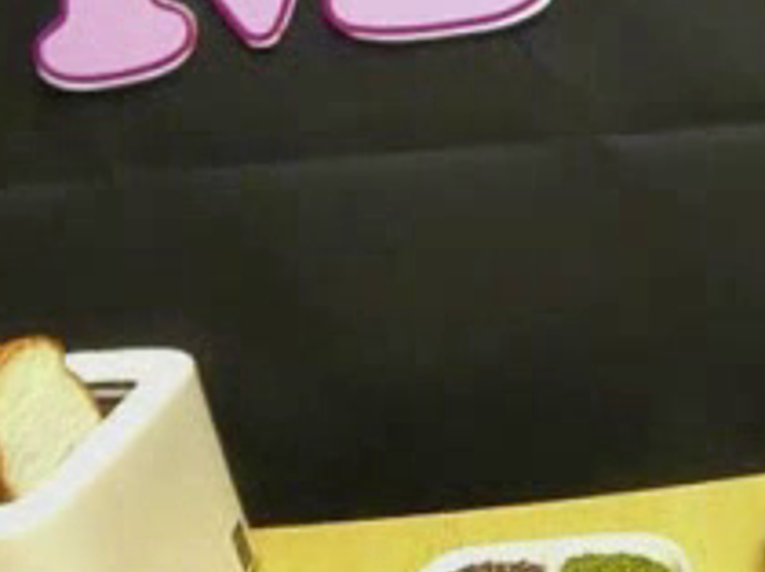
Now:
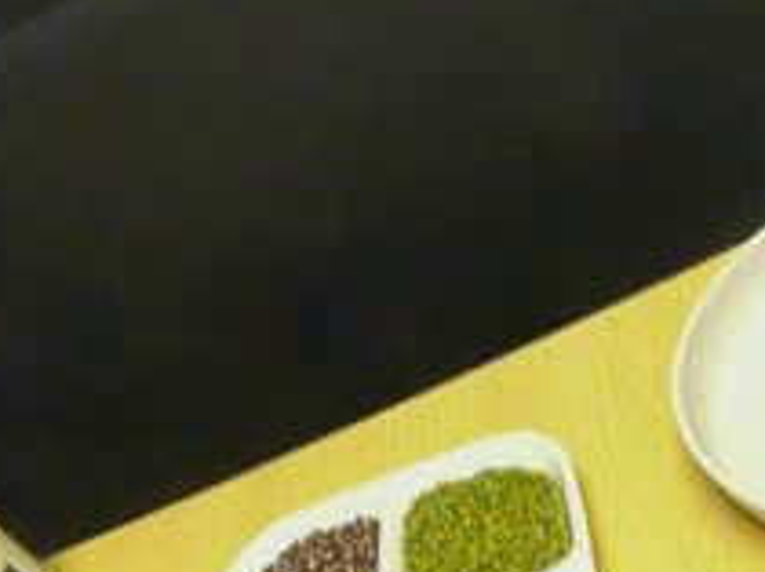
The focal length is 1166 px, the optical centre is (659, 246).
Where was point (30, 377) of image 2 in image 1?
[256, 401]
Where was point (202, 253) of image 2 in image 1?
[427, 359]
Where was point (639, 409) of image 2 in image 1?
[733, 541]
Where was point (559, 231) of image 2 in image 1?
[672, 423]
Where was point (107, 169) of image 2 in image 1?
[391, 279]
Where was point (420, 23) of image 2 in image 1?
[645, 255]
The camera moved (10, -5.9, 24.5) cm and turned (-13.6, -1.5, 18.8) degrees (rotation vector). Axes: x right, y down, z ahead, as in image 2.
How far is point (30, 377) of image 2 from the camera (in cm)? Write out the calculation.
Same point in image 1: (256, 401)
Lens distortion: too large to triangulate
Depth ≈ 56.5 cm
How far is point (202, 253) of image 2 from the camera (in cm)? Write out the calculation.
Same point in image 1: (427, 359)
Lens distortion: too large to triangulate
Depth ≈ 57.1 cm
